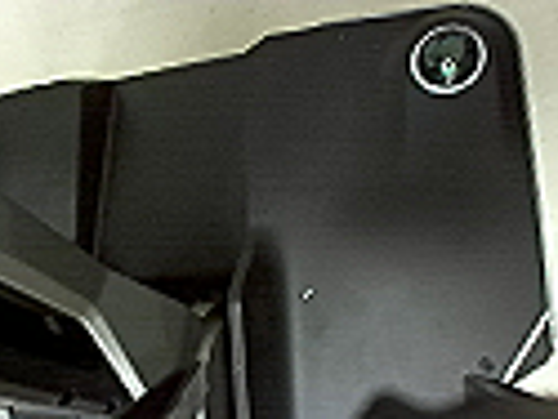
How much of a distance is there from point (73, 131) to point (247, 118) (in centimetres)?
20.7

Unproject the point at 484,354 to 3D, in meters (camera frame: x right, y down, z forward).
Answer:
(0.152, 0.108, 0.302)

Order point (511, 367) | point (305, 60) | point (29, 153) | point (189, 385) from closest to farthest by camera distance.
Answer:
point (189, 385) → point (511, 367) → point (305, 60) → point (29, 153)

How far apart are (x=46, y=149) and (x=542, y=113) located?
24.28 inches

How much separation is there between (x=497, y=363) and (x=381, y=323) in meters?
0.09

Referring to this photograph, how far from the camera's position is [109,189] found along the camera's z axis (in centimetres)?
44.9

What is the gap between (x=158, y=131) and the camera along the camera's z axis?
446mm

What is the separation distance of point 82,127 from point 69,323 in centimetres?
28.0

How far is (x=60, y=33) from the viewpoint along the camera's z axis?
0.77 m

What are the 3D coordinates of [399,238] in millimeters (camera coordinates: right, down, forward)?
(96, 23, 322)

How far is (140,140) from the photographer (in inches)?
17.74

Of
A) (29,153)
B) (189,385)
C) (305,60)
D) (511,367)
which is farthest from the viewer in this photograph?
(29,153)

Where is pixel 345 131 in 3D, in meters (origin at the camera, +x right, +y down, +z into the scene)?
(0.056, -0.065, 0.337)

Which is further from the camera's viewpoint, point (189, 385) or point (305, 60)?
point (305, 60)

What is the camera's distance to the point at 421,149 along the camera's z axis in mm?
322

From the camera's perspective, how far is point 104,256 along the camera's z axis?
0.43m

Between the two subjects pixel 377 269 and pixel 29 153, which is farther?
pixel 29 153

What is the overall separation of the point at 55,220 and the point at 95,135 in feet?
0.34

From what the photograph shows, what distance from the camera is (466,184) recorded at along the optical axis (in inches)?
12.32

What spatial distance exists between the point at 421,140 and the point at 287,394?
23.1 centimetres

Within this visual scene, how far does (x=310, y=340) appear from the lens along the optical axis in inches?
12.89

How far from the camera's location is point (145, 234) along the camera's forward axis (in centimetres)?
42.5

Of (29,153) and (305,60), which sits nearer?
(305,60)
